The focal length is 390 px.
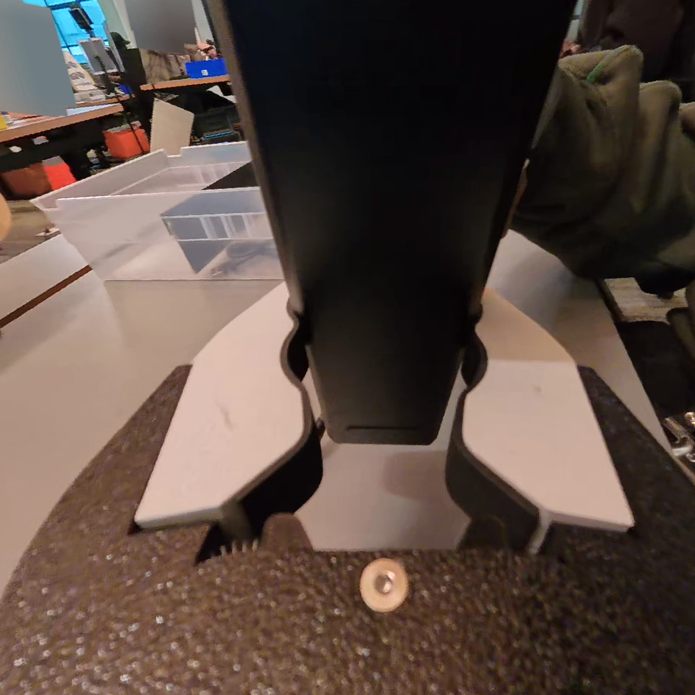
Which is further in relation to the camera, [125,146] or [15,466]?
[125,146]

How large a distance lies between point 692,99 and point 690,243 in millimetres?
1015

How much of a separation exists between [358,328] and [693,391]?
0.278 meters

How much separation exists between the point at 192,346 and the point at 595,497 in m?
0.340

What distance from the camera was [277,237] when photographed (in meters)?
0.083

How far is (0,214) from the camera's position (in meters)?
0.402

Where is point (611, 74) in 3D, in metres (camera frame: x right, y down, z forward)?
(0.151, -0.157, 0.196)

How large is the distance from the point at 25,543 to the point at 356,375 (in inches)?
9.12

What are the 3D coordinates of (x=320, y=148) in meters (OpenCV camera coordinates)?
(-0.004, -0.033, 0.063)

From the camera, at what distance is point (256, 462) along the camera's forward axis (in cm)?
7.2

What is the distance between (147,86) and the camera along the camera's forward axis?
2.979 meters

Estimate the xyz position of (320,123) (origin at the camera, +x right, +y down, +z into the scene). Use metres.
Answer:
(-0.004, -0.036, 0.059)

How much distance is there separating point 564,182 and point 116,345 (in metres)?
0.389

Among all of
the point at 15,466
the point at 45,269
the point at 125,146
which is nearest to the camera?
the point at 15,466

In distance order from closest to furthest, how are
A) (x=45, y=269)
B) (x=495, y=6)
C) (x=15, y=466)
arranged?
(x=495, y=6), (x=15, y=466), (x=45, y=269)

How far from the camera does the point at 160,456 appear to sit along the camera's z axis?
2.94 inches

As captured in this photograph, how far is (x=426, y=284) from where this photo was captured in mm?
87

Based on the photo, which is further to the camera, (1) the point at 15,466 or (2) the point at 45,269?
(2) the point at 45,269

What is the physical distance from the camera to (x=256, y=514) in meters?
0.069

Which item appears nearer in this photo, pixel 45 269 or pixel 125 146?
pixel 45 269

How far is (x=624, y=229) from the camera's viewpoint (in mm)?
254

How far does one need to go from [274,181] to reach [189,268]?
410mm

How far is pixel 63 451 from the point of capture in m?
0.284
